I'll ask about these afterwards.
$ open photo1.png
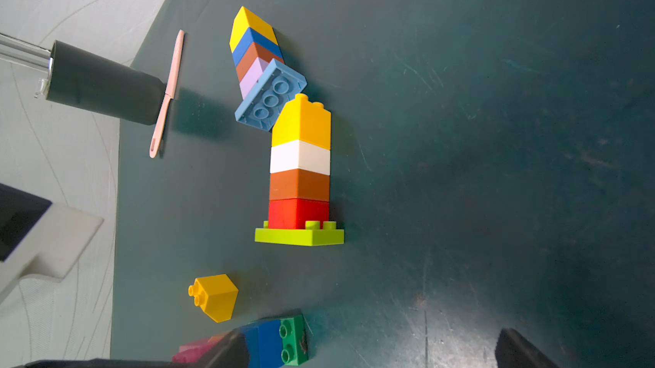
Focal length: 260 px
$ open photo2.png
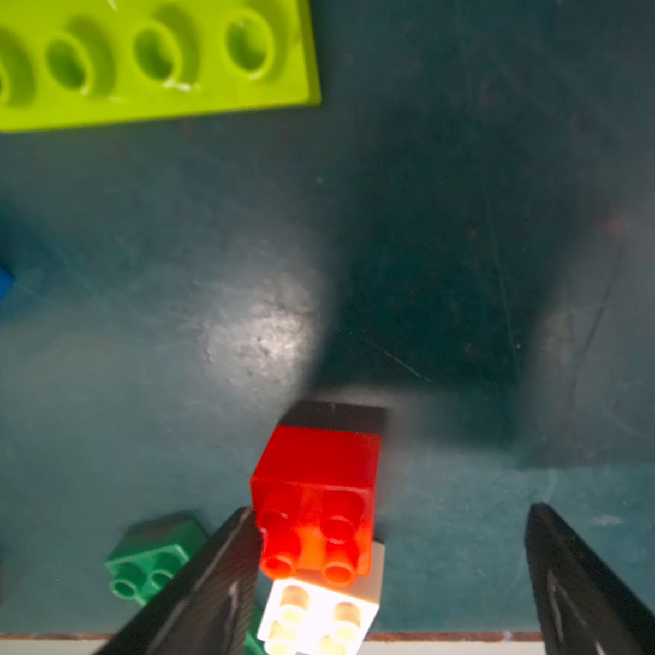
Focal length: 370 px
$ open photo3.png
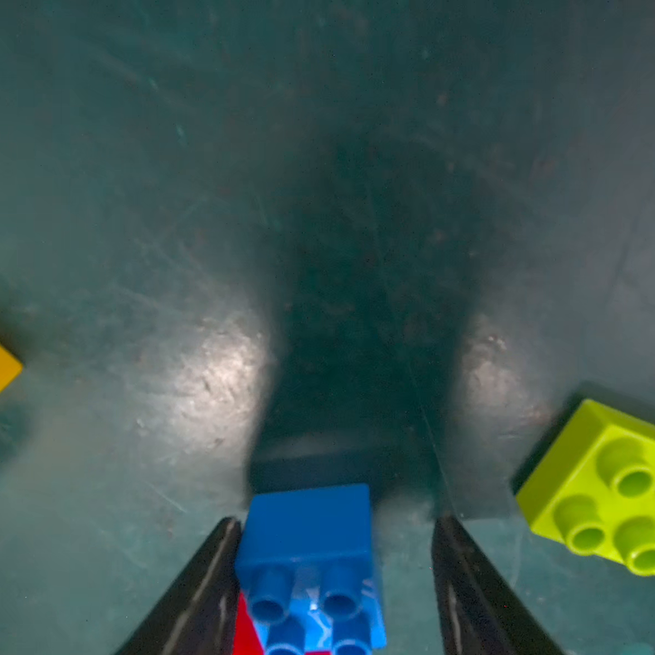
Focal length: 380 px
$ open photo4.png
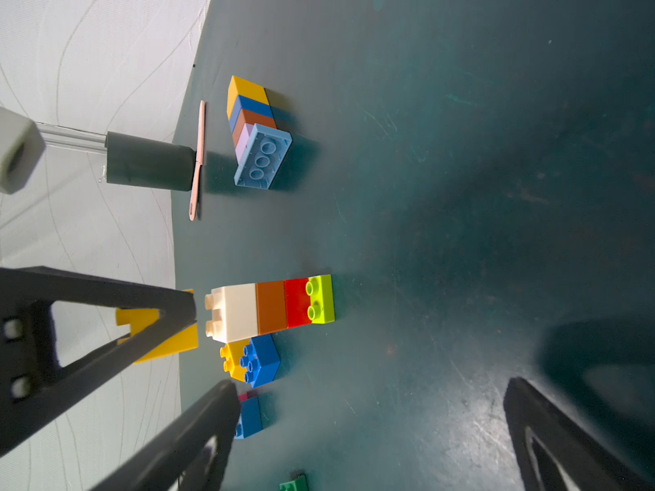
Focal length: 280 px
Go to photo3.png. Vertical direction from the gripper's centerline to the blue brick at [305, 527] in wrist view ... up
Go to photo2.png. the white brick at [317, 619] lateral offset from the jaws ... left: 1.9 cm
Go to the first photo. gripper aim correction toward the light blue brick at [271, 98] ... left: 8.6 cm / up: 6.2 cm
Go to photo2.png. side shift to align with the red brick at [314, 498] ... left: 1.7 cm
